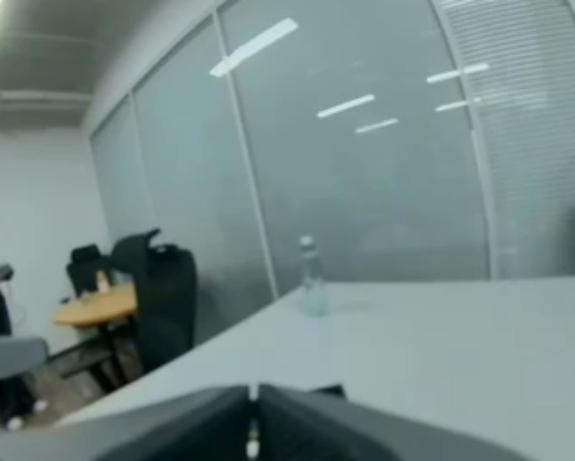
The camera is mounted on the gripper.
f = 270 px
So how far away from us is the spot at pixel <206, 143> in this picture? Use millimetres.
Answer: Looks like 1674 mm.
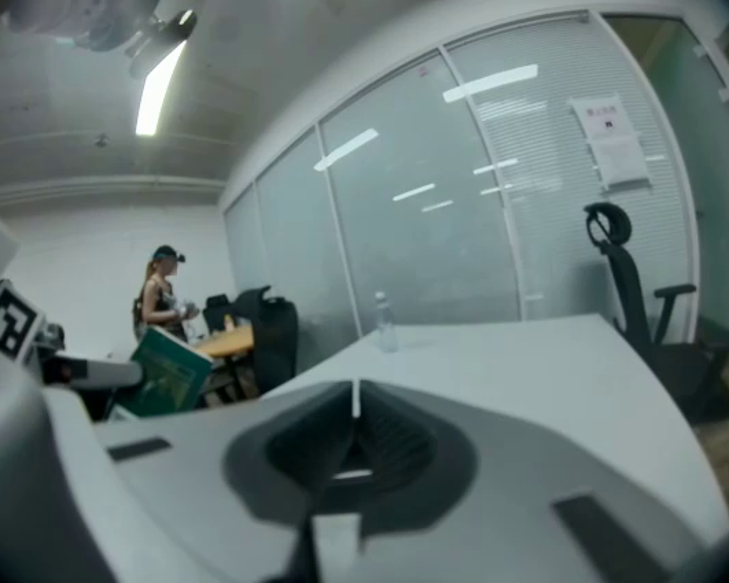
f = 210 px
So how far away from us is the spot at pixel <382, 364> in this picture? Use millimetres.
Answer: Looks like 696 mm.
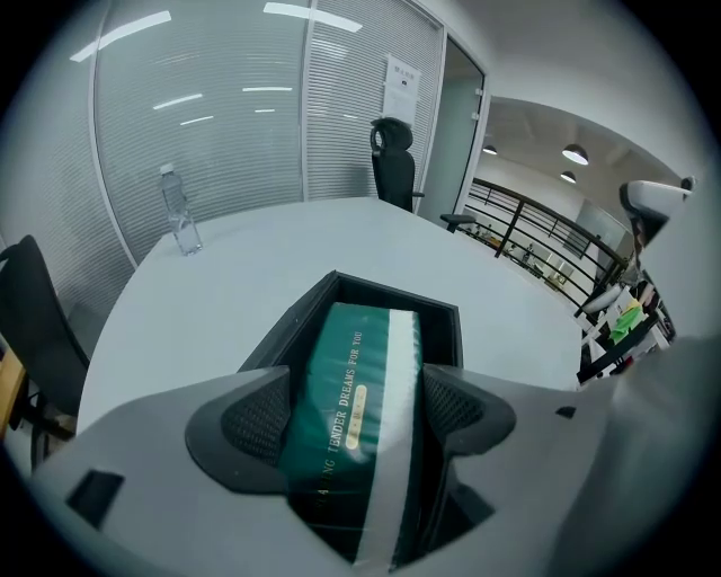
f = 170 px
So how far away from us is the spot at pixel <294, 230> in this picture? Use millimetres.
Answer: Looks like 443 mm.
